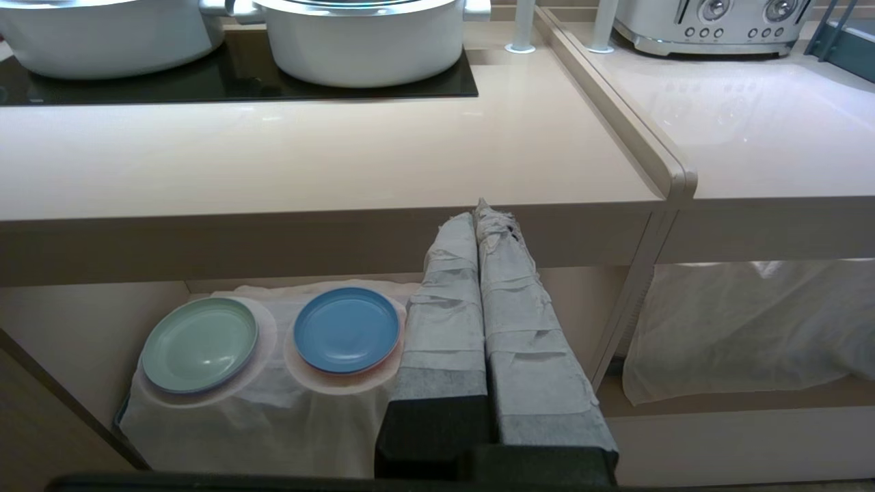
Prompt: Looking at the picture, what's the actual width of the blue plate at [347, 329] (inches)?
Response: 7.5 in

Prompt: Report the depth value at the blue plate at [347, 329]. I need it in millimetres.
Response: 834 mm

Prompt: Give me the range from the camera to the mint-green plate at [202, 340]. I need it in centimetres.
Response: 81.2 cm

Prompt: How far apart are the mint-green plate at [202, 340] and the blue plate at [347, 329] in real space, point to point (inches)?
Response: 10.6 in

